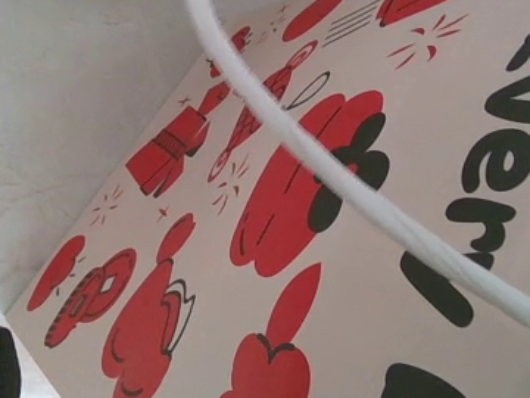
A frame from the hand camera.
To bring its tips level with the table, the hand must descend 22.2 centimeters.
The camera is 30.1 centimeters above the table.
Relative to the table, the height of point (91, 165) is 0.0 centimeters.
